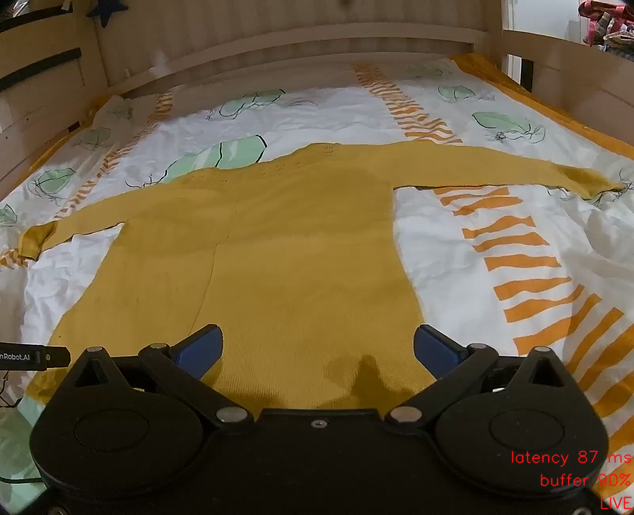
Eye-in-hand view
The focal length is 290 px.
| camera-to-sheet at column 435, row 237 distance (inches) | 11.2 |
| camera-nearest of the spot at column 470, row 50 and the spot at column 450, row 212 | spot at column 450, row 212 |
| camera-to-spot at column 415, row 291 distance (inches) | 9.2 |
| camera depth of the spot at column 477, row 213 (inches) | 11.7 |
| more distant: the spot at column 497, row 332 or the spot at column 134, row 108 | spot at column 134, row 108 |
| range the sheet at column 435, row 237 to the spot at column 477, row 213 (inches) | 2.7 |
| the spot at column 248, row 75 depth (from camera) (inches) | 40.1 |
